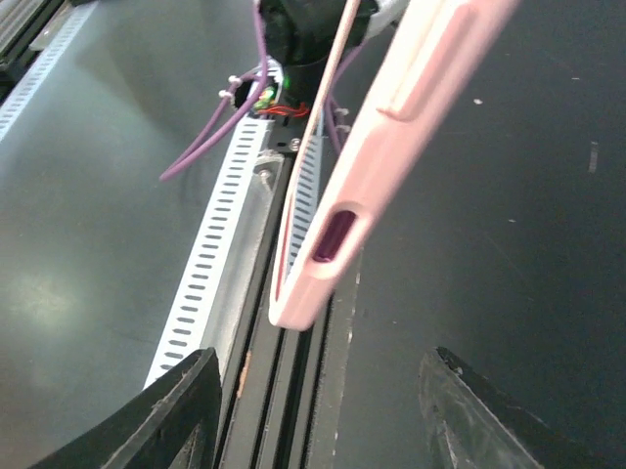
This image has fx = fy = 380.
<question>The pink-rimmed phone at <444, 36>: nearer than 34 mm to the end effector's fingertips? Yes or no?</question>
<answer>no</answer>
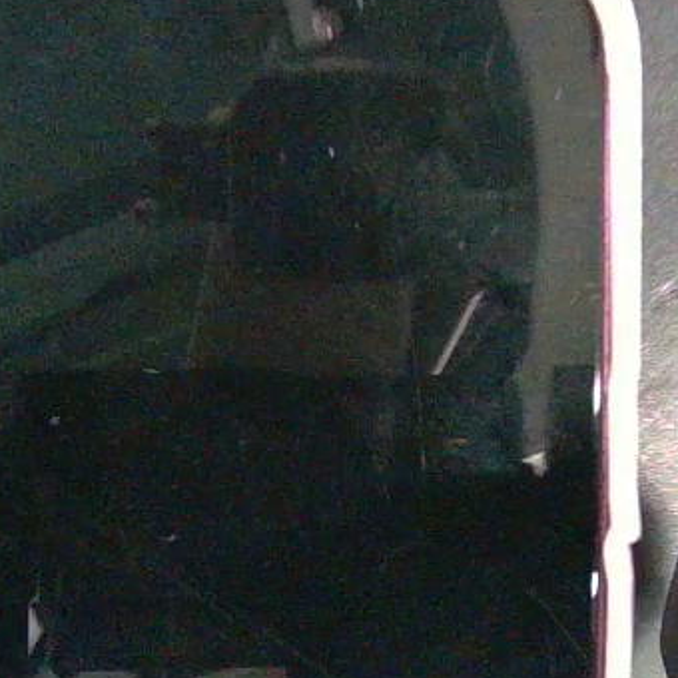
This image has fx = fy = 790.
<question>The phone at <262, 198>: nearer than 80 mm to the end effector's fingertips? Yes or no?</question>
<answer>yes</answer>
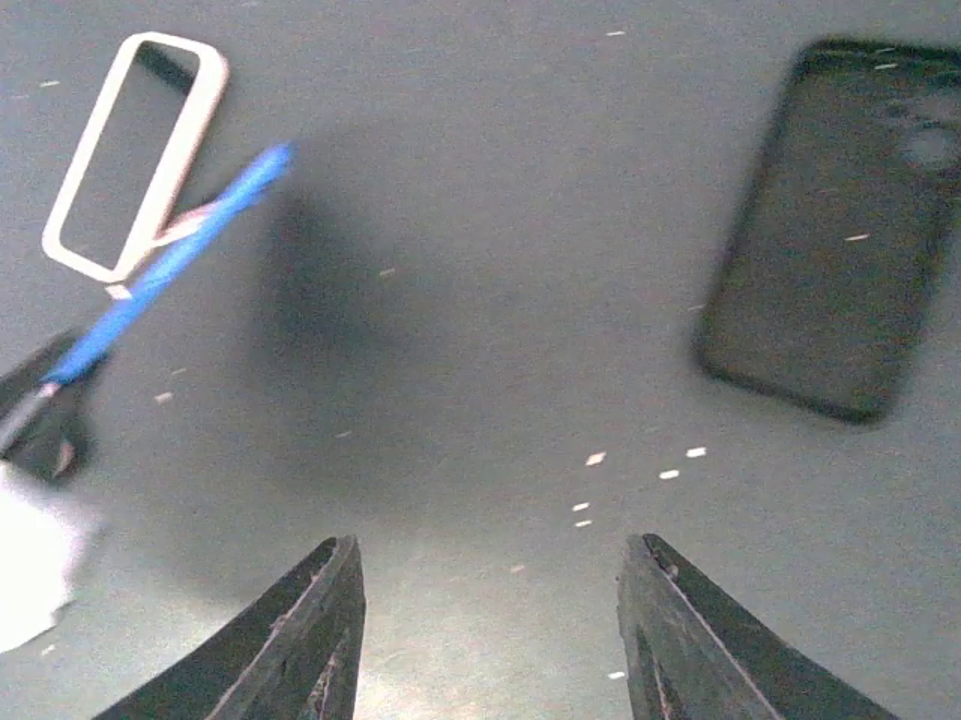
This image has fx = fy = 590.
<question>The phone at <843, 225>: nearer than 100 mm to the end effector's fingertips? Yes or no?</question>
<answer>no</answer>
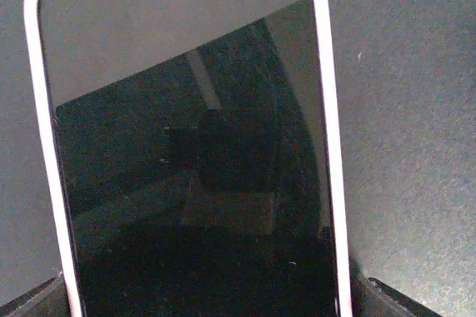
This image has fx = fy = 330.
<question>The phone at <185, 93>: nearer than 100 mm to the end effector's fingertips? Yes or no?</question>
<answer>yes</answer>
